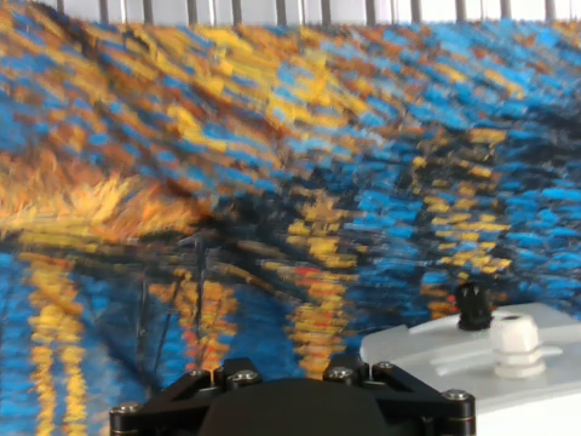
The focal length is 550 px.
**What distance separates the point at (395, 126) from the camera? Round it.**
0.51 meters

**In this picture, how far from the camera is the point at (194, 51)? Round it.**
0.51 meters

**Camera distance of the point at (218, 233)? Round it.**
0.51 meters

**In this picture, how far from the camera is the point at (230, 314)? Round it.**
0.51 meters

**I want to know how far the point at (513, 293) is from the camera. Round it.**
0.51 meters

**Find out if the point at (287, 346) is farther than 1 meter from the camera
Answer yes or no.**
no

**How far does the camera sit from the point at (324, 91)? Round it.**
0.51 meters

**If I drew a straight line from the point at (194, 51) to the point at (218, 233), how long would it be? Round it.**
0.17 meters

